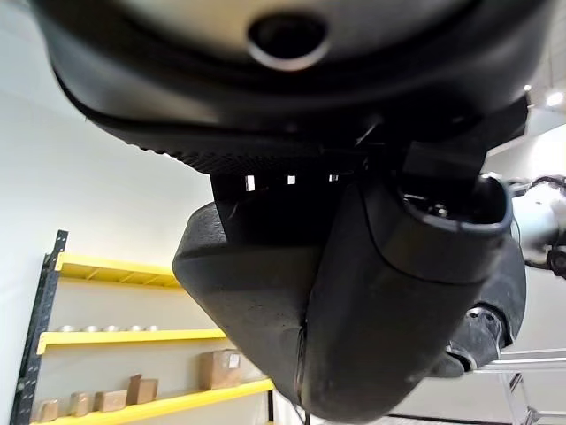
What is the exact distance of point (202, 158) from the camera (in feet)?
0.246

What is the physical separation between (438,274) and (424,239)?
0.011m

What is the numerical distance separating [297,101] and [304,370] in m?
0.100

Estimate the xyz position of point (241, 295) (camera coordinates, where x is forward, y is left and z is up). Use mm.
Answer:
(105, 21, -28)

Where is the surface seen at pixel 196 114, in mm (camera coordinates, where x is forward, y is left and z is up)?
(64, 23, 26)

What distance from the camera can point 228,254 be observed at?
9.8cm

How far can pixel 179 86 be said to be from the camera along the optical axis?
0.058 meters

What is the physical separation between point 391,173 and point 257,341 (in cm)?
9.0

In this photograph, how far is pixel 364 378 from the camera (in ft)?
0.311

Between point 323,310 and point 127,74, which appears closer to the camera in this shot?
point 127,74

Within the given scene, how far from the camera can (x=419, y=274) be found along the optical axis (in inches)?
2.61

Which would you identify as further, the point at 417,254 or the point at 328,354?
the point at 328,354

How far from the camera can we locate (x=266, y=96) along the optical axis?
0.201 feet

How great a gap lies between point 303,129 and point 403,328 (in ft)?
0.204

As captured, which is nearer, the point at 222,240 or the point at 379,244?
the point at 379,244

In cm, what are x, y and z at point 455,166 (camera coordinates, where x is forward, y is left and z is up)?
(6.2, -3.7, 1.3)

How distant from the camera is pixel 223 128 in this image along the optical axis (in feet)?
0.219

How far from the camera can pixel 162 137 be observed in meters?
0.067

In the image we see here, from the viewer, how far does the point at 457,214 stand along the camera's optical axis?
6.6 cm

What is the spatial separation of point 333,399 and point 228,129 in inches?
4.13

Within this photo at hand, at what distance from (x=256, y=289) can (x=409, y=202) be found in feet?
0.211
